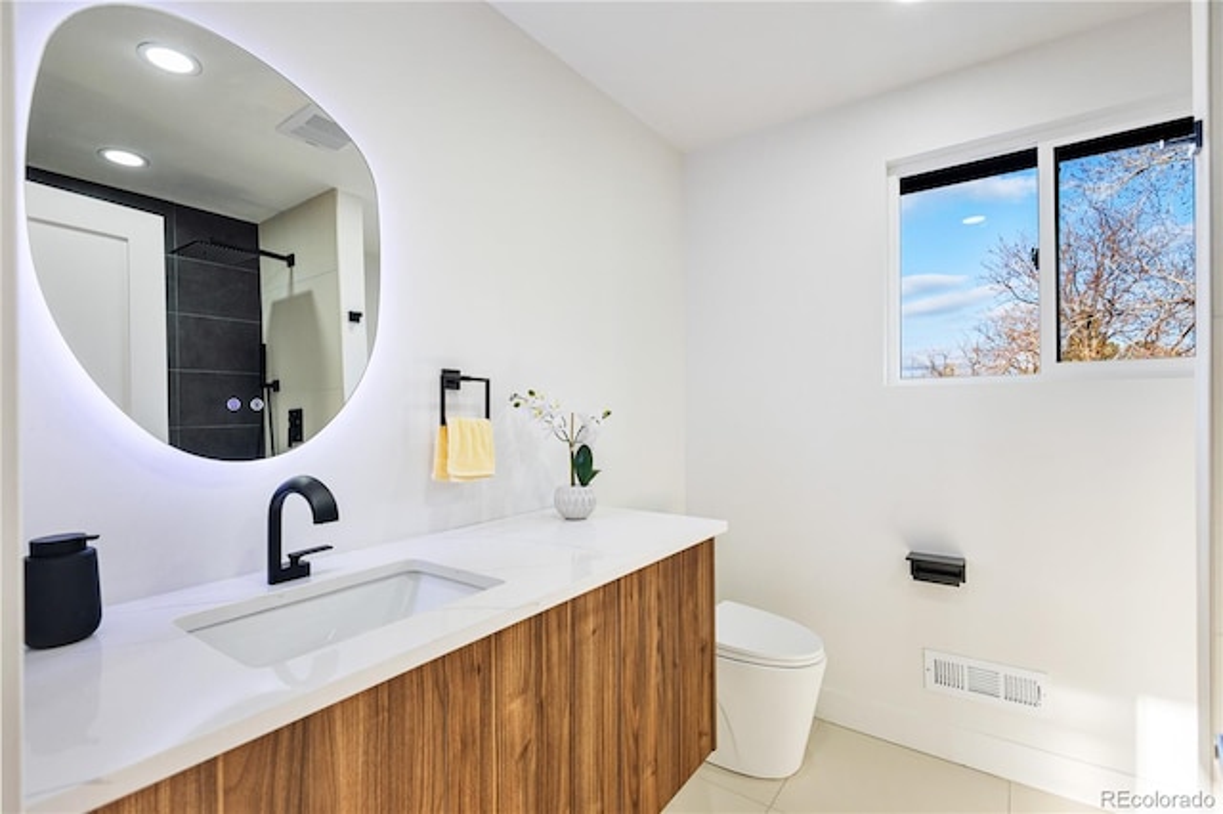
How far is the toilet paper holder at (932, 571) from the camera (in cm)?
215.6
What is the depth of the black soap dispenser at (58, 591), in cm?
87.3
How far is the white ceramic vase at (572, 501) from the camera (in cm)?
180.4
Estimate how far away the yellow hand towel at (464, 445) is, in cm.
161.9
